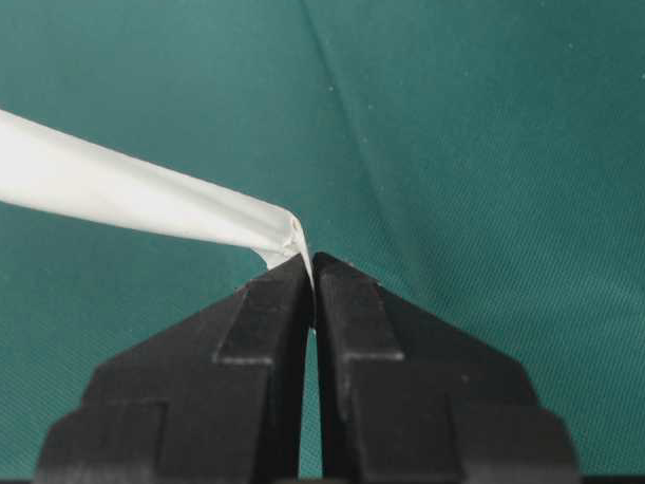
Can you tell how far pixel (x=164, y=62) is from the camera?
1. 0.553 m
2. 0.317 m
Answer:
2.
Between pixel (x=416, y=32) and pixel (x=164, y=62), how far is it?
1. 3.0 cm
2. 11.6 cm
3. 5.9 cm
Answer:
2.
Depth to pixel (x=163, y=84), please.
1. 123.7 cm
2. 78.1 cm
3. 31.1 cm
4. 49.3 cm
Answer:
3.
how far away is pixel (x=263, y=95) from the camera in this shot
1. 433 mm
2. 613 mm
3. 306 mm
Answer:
3.
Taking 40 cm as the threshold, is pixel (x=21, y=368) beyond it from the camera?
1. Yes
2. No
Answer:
2.
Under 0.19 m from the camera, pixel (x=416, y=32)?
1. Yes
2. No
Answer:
2.
